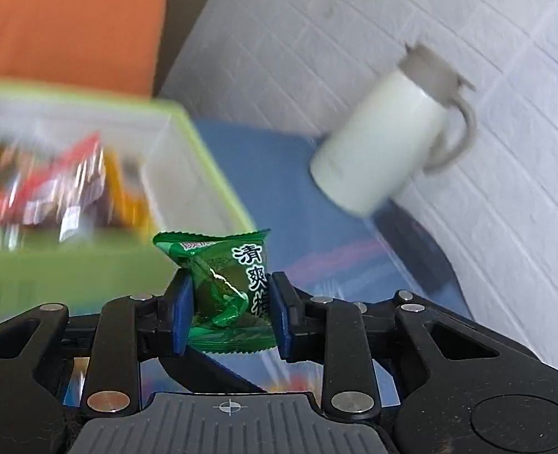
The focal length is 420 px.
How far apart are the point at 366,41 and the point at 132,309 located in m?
0.73

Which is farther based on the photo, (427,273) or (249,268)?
(427,273)

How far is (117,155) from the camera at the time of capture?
37.6 centimetres

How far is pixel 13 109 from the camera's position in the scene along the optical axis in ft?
0.90

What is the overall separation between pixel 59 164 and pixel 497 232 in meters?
0.58

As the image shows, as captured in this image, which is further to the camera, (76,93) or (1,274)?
(76,93)

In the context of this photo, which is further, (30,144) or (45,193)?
(30,144)

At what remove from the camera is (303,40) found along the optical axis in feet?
2.64

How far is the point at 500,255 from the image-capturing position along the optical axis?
565mm

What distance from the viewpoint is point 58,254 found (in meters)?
0.21

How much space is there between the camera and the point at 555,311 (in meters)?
0.50

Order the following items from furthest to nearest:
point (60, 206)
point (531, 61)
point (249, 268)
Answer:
point (531, 61)
point (60, 206)
point (249, 268)

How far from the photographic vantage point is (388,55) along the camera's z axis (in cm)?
67.4

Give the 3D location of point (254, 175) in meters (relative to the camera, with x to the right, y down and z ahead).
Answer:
(-0.033, -0.068, 0.547)

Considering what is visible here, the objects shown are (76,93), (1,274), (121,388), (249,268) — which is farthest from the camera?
(76,93)

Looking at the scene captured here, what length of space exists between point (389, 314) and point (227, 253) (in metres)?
0.06

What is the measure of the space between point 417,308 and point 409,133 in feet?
1.60

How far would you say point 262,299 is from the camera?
5.49 inches

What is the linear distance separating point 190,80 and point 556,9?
0.93 m

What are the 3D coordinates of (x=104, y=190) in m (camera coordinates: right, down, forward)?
(-0.119, -0.024, 0.264)

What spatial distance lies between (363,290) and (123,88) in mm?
544

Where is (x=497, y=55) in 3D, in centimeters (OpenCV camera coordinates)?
(34.6, -25.2, 53.8)

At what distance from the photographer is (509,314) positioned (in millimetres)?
555
